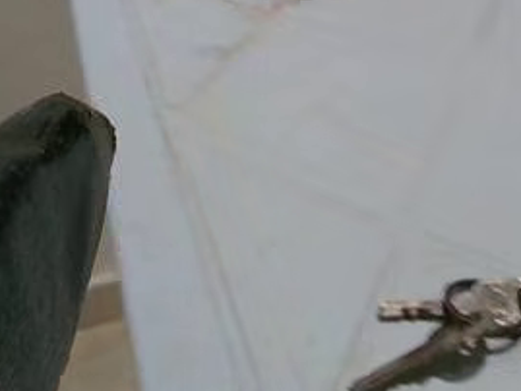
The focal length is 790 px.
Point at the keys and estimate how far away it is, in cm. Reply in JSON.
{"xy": [456, 328], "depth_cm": 24.4}
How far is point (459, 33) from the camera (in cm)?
39.9
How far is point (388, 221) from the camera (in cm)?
28.7
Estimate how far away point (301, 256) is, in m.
0.273
